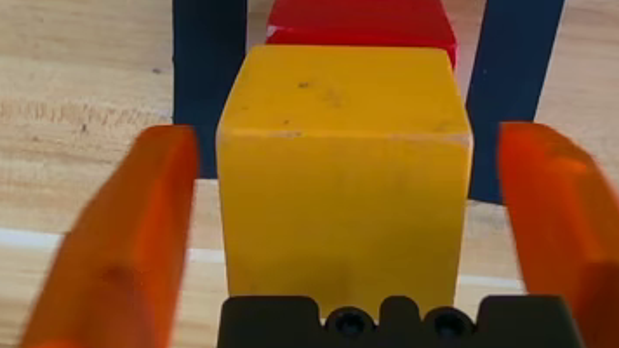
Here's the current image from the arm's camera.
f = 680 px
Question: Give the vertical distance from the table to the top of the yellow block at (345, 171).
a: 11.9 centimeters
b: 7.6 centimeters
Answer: b

